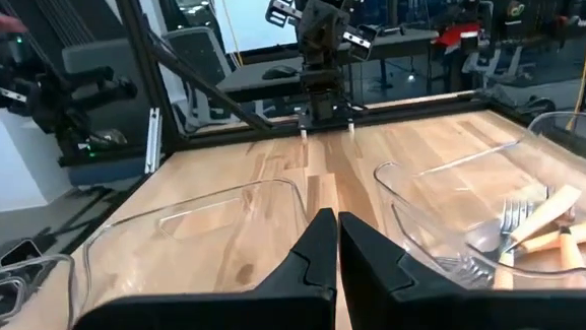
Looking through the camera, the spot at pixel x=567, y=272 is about 266 millimeters away.
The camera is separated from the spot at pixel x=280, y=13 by 540 millimeters.
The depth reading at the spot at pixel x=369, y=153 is 594 millimeters.
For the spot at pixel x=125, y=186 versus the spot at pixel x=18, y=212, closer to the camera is the spot at pixel x=125, y=186.
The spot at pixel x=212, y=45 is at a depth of 2051 millimeters.
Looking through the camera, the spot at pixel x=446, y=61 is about 2610 millimeters away.
